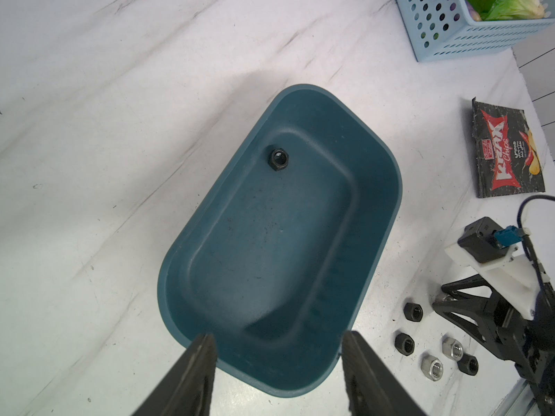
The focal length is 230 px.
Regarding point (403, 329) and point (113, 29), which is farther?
point (403, 329)

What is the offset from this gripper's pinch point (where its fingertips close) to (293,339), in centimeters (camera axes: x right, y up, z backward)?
(1.8, -7.6, -14.7)

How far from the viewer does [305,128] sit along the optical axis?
0.911 ft

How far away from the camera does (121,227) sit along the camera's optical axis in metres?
0.210

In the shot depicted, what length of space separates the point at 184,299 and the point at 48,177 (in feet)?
0.501

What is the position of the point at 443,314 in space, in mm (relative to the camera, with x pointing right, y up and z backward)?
(225, -136, -322)

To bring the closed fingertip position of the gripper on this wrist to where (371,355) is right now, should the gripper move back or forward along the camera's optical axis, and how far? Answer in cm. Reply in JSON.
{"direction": "back", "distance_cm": 1.7}

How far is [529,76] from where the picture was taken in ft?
1.782

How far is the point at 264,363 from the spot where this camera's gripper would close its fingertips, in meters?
0.144

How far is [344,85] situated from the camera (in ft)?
1.070

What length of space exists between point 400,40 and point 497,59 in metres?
0.263

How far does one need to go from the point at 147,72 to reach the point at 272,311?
265 millimetres

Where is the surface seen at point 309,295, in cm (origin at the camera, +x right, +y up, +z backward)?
(3.5, -9.1, -25.9)

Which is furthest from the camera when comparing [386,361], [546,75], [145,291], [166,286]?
[546,75]

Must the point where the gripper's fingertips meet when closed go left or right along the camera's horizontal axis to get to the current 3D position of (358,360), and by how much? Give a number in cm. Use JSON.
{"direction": "right", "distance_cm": 2.8}

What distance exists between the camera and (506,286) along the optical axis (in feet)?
0.776

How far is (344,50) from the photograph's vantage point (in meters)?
0.335

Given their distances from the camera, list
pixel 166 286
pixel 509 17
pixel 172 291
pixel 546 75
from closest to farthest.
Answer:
pixel 166 286
pixel 172 291
pixel 509 17
pixel 546 75

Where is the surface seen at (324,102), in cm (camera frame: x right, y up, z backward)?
(4.7, 10.0, -23.9)

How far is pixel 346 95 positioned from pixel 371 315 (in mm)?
273

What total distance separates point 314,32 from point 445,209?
31.0 centimetres

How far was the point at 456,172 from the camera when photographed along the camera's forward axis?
0.386m

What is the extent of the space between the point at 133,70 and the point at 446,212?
448 millimetres

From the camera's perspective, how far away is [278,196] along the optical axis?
0.874 feet

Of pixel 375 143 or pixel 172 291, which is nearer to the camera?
pixel 172 291

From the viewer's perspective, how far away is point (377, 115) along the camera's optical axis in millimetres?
341

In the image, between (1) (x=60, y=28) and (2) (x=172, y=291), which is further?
(1) (x=60, y=28)
